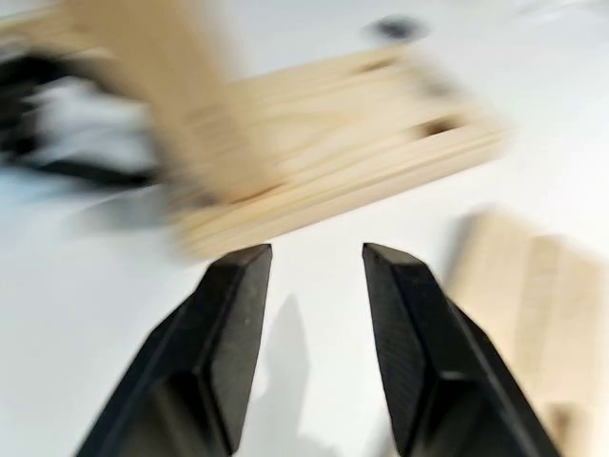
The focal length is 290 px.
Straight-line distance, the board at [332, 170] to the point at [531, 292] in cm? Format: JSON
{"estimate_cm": 13.0}
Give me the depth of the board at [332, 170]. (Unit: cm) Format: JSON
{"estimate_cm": 19.0}
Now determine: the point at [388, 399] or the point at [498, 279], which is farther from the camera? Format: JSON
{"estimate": "point at [498, 279]"}
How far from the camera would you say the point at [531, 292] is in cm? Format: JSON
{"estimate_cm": 15.1}
